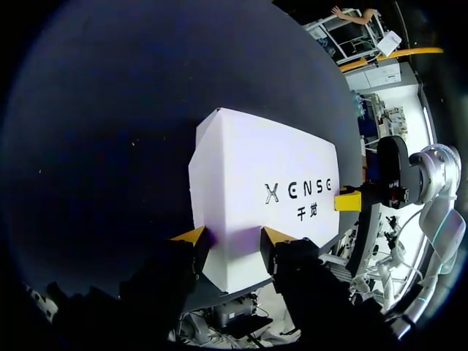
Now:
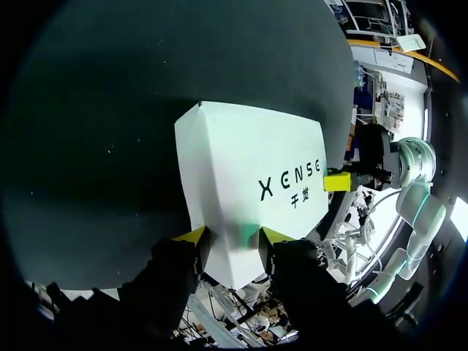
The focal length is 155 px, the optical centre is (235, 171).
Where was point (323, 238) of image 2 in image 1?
[354, 275]
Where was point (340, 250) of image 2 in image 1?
[373, 282]
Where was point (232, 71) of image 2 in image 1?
[244, 90]
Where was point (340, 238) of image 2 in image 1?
[372, 270]
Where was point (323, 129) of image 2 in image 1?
[336, 150]
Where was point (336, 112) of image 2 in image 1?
[344, 133]
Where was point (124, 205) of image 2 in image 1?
[136, 207]
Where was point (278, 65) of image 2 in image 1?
[282, 88]
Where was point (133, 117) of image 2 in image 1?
[158, 117]
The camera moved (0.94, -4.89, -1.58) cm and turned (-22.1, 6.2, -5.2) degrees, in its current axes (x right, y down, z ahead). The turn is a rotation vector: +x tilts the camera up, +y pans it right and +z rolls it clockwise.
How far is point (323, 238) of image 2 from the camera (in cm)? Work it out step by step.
Match in image 1: (354, 275)
Lens distortion: too large to triangulate
Depth ~ 119.4 cm
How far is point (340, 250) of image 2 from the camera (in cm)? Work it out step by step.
Match in image 1: (373, 282)
Lens distortion: too large to triangulate
Depth ~ 152.3 cm
